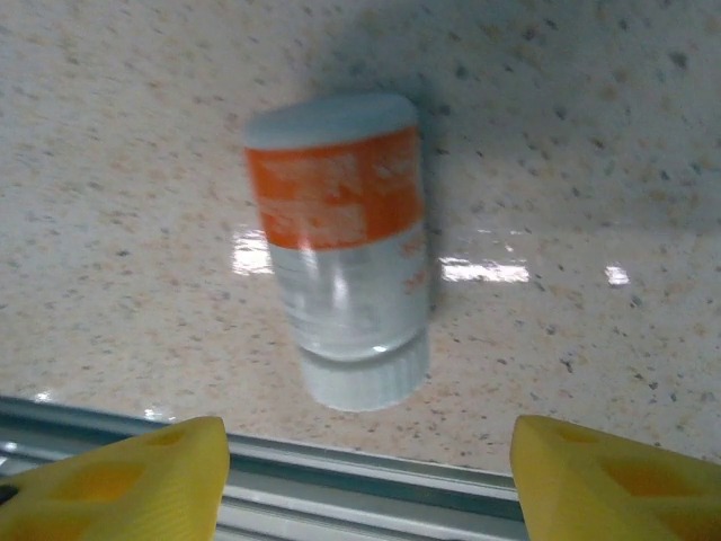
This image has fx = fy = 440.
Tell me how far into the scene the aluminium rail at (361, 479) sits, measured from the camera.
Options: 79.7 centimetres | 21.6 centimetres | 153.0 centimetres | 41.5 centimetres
21.6 centimetres

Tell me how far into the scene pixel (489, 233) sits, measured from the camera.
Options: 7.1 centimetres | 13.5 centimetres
13.5 centimetres

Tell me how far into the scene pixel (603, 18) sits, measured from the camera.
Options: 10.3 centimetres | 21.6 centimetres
10.3 centimetres

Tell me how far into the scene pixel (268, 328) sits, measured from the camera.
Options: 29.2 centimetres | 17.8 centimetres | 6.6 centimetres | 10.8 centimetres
17.8 centimetres

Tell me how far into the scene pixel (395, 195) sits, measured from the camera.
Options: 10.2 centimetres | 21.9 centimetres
10.2 centimetres

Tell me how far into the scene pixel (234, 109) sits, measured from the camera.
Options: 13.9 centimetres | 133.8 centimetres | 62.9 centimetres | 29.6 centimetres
13.9 centimetres

